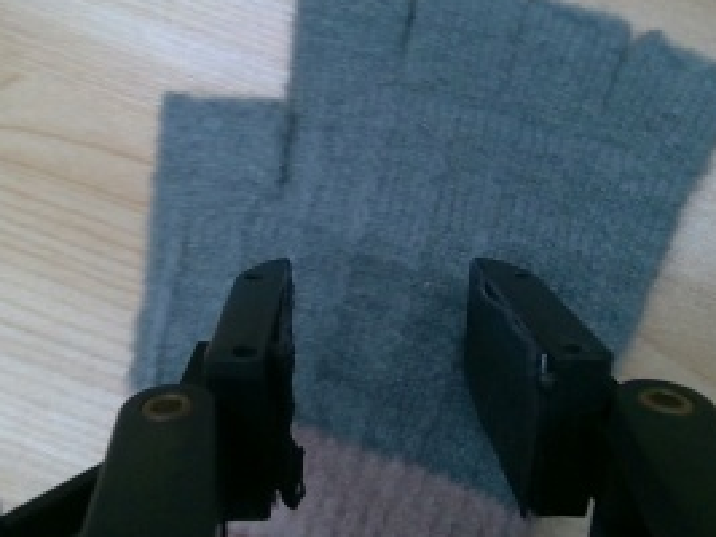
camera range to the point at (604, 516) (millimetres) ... 69
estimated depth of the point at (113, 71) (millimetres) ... 137
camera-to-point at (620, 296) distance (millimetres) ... 122
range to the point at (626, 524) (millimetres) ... 65
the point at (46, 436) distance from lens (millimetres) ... 132
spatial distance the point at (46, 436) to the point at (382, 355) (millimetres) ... 83
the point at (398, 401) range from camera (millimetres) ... 119
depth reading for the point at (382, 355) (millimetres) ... 110
